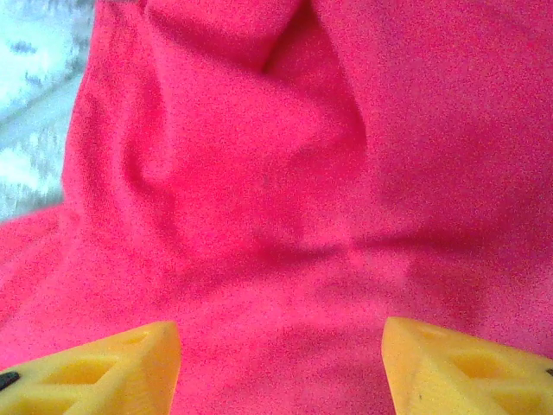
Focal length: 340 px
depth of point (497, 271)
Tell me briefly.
Roughly 9.4 cm.
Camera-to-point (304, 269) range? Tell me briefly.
Looks like 12.0 cm.
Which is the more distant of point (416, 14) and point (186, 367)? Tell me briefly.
That would be point (186, 367).
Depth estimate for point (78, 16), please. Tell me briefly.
The camera is 16.5 cm from point (78, 16).
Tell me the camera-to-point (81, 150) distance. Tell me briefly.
About 15.4 cm.
